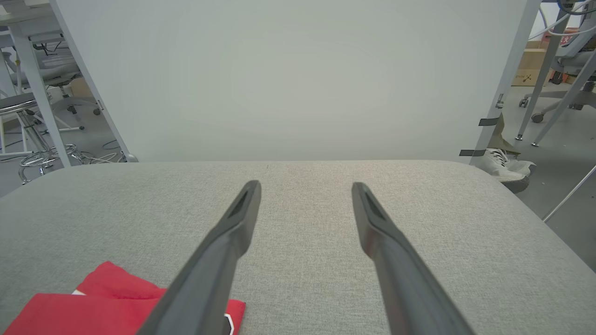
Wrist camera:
Prompt: Given the garment at (93, 306) and the surface at (91, 42), return the one farther from the camera. Reply in plain English.
Response: The surface at (91, 42) is deeper.

Prompt: Can you tell me which is farther away, the surface at (521, 263) or the surface at (362, 316)? Reply in plain English.
Response: The surface at (521, 263) is the farther one.

Prompt: 0.6 m — is the surface at (92, 194) closer than that to the camera?
Response: Yes.

Prompt: Are the camera and the surface at (463, 22) separated by more than 0.31 m?
Response: Yes.

Prompt: Work out how far the surface at (214, 48) is from the camera's viewpoint. A rough figure will do. Reply in plain English.
Response: I'd say 0.60 m.

Prompt: what is distance of the surface at (434, 117) to the camera
A rough figure will do. Reply in plain English.
Response: Somewhere near 0.60 m.

Prompt: So how far is the surface at (521, 263) from the garment at (93, 306)? A rough figure will do. Reply in plain English.
Response: They're about 0.49 m apart.

